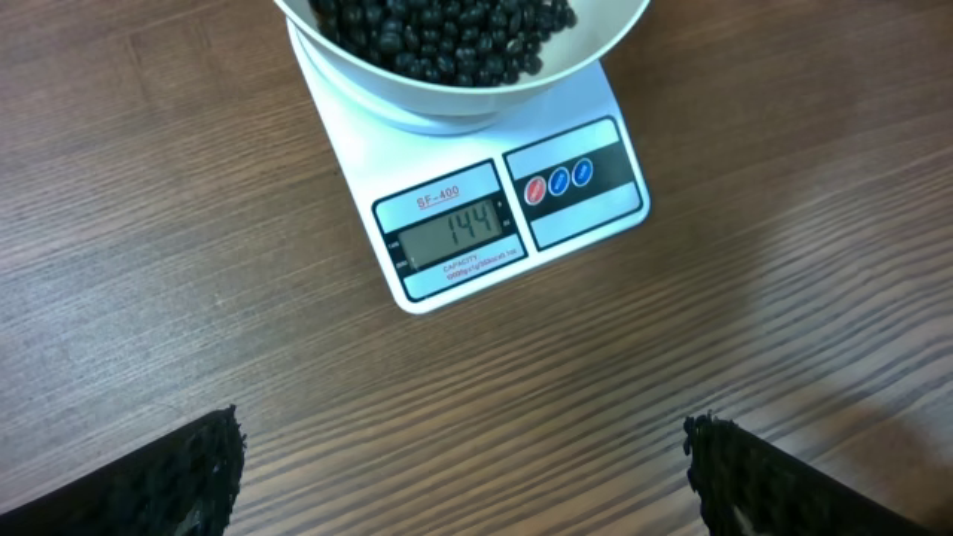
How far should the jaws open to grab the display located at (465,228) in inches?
0.8 in
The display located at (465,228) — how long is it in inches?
2.0 in
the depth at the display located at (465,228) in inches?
9.9 in
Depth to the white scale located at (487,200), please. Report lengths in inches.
10.0 in
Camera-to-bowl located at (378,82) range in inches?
6.9 in
